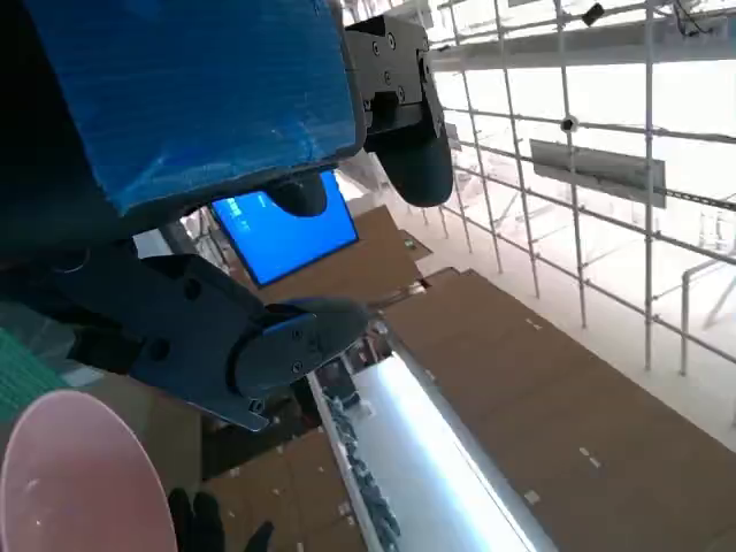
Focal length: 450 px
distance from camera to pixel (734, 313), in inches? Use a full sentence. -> The distance from the camera to pixel (734, 313) is 107.0 inches.
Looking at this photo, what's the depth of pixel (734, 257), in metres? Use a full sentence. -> From the viewpoint of this photo, pixel (734, 257) is 2.601 metres away.
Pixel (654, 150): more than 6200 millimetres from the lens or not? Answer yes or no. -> No
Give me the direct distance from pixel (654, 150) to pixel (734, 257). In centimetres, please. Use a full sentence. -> The distance from pixel (654, 150) to pixel (734, 257) is 78.1 centimetres.
